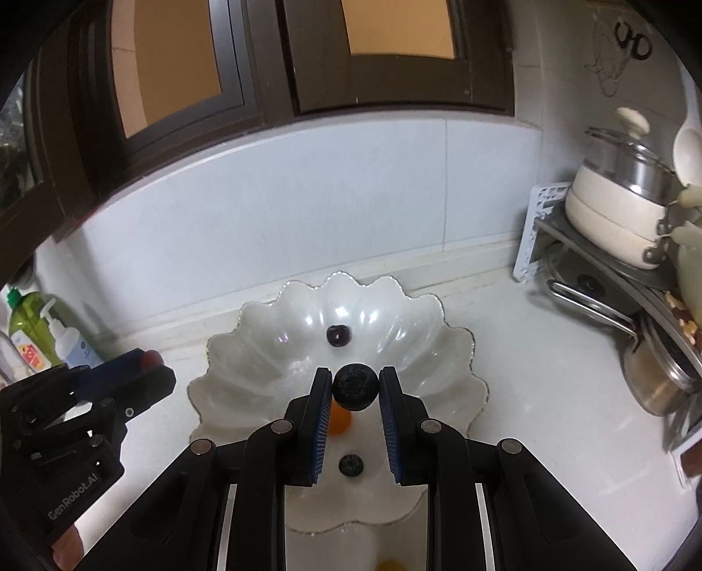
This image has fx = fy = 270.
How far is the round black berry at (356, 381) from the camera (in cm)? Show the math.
Physical size ≈ 2.1 cm
Edge pixels: (353, 411), (358, 363)
Size in pixels = √((358 - 353)² + (411 - 363)²) = 48 px
Depth = focal length × physical size / size in pixels = 270 × 2.1 / 48 = 11.8 cm
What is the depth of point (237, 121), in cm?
31.7
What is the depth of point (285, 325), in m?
0.328
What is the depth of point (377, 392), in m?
0.113
